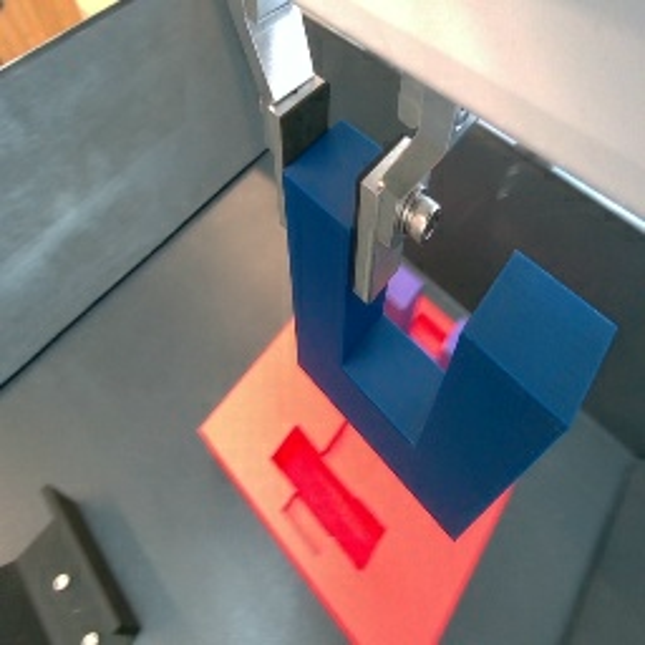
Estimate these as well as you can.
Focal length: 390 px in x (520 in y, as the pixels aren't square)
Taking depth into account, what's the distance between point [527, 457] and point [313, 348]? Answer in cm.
Approximately 9.9 centimetres.
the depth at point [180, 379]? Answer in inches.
Approximately 17.3 inches.
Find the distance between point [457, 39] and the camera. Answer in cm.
Approximately 6.7 centimetres.
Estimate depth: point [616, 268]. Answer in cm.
Approximately 33.5 centimetres.
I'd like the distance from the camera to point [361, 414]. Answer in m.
Approximately 0.183 metres.
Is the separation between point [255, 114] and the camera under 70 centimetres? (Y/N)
Y.
